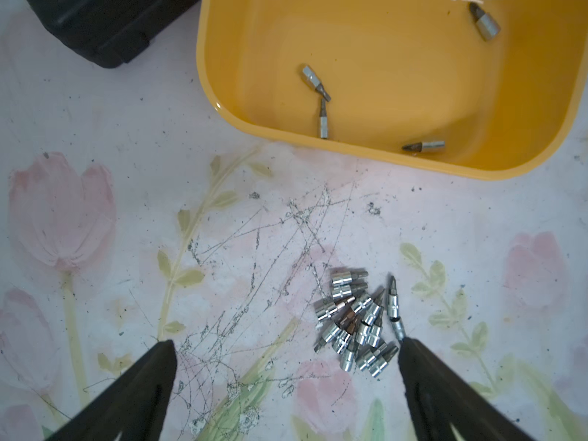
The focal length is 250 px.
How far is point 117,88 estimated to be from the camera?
226mm

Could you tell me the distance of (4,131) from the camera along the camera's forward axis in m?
0.231

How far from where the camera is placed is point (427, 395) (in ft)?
0.270

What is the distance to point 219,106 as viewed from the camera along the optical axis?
0.160m

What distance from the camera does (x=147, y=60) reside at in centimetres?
22.3

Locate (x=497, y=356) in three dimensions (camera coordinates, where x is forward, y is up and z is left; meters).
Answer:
(0.237, -0.117, -0.188)

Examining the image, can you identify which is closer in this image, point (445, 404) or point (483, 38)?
point (445, 404)

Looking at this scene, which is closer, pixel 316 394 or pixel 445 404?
pixel 445 404

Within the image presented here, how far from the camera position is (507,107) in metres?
0.201

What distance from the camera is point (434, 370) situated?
7.8 cm

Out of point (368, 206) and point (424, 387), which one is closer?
point (424, 387)

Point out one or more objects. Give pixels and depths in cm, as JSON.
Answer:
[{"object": "black tool case", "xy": [107, 26], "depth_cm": 18.2}]

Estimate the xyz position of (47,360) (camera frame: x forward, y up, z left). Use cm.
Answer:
(24.7, -13.3, 25.0)

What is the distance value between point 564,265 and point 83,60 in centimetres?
47.6

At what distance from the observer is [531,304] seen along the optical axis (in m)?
0.233

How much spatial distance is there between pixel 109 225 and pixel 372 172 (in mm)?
255

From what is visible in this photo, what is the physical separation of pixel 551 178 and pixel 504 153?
85 millimetres

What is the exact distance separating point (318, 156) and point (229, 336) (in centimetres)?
18.2
